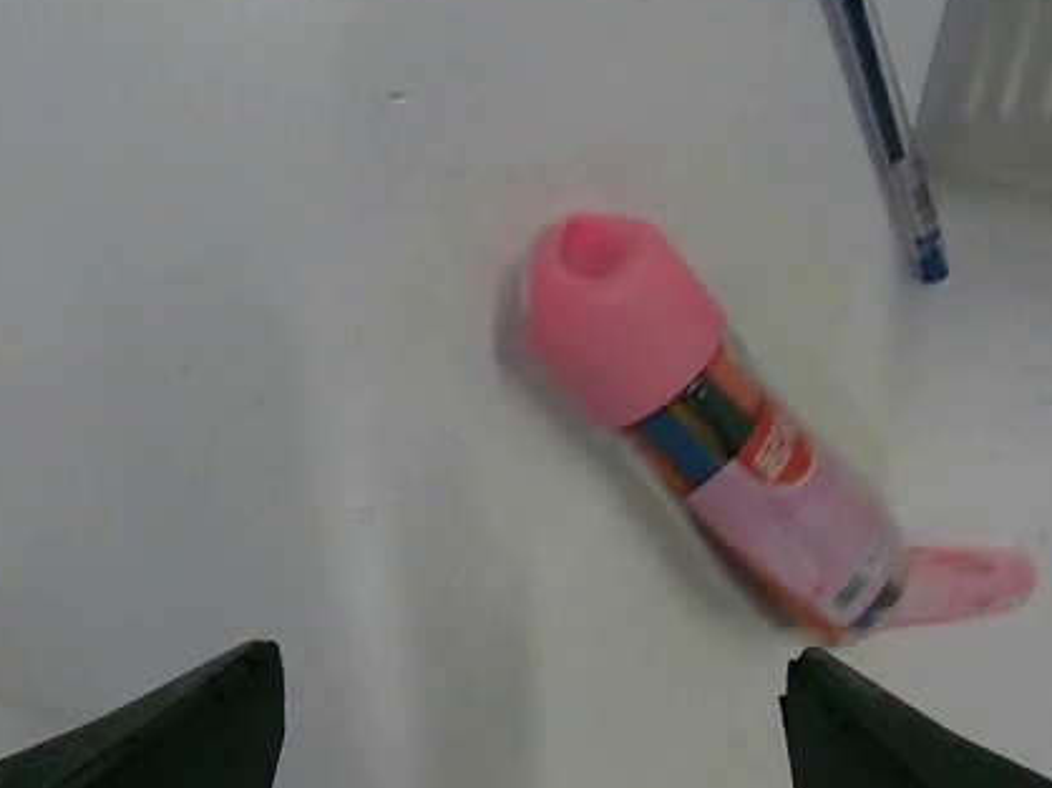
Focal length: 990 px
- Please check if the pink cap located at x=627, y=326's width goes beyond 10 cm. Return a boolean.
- false
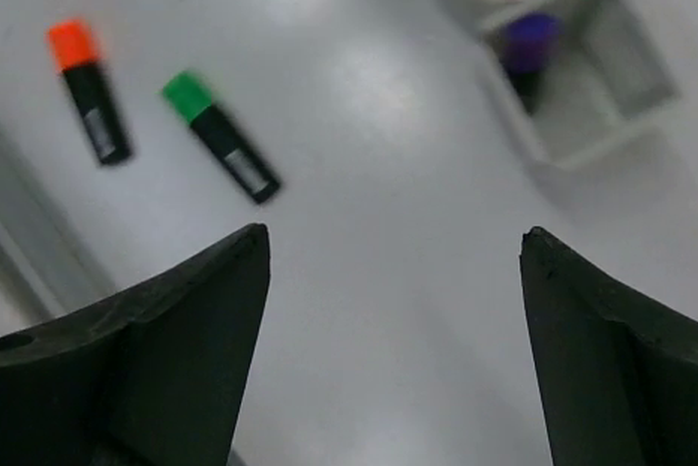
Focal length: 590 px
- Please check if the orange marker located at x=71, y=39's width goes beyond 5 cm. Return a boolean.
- false
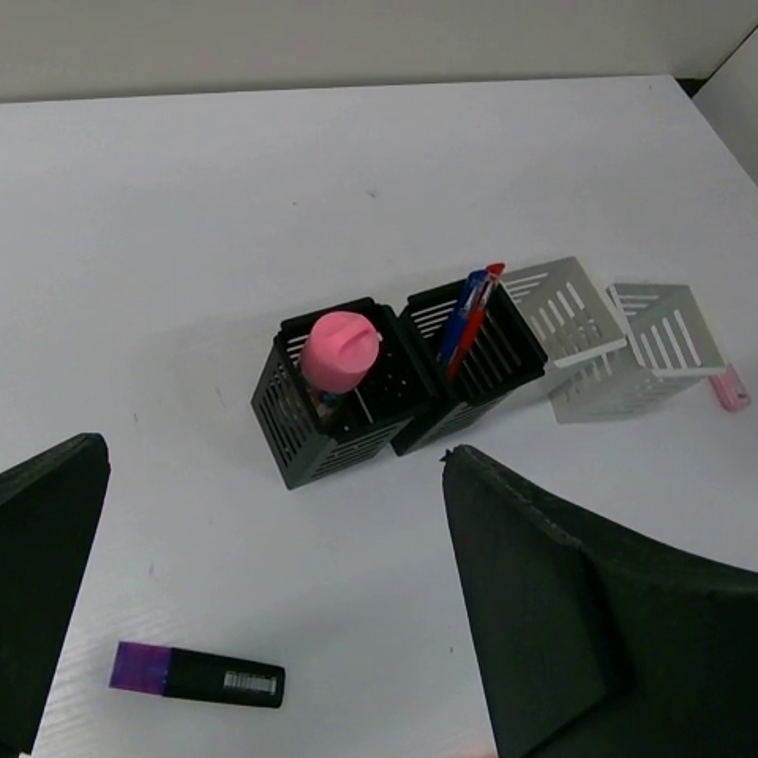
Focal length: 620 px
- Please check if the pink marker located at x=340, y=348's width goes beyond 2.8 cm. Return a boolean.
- true
